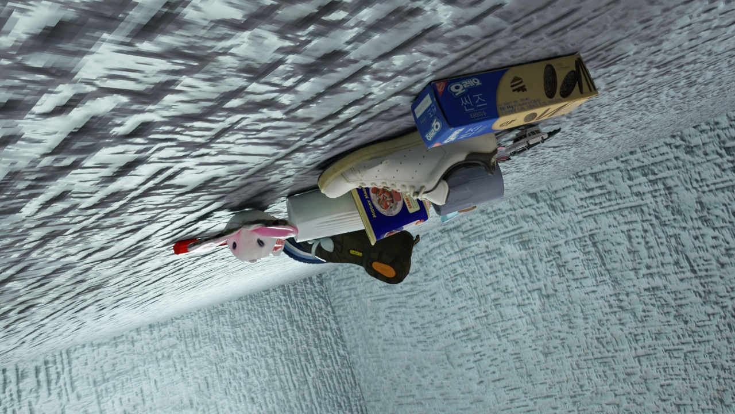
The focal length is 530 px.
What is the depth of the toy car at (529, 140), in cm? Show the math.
Opposite edges: (504, 152), (547, 132)
True span parallel to the image plane ≈ 8.3 cm
Apparent span = √((547 − 504)² + (152 − 132)²) = 47 px
Depth = focal length × true span ÷ apparent span = 530 × 8.3 ÷ 47 = 93.6 cm
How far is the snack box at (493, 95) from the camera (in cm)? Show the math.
Opposite edges: (413, 118), (591, 75)
True span parallel to the image plane ≈ 20.0 cm
Apparent span = √((591 − 413)² + (118 − 75)²) = 183 px
Depth = focal length × true span ÷ apparent span = 530 × 20.0 ÷ 183 = 57.9 cm
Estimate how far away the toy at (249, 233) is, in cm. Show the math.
Opposite edges: (187, 249), (297, 229)
True span parallel to the image plane ≈ 17.2 cm
Apparent span = √((297 − 187)² + (249 − 229)²) = 112 px
Depth = focal length × true span ÷ apparent span = 530 × 17.2 ÷ 112 = 81.4 cm
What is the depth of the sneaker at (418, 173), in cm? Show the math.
Opposite edges: (324, 170), (493, 173)
True span parallel to the image plane ≈ 22.3 cm
Apparent span = √((493 − 324)² + (173 − 170)²) = 169 px
Depth = focal length × true span ÷ apparent span = 530 × 22.3 ÷ 169 = 69.9 cm
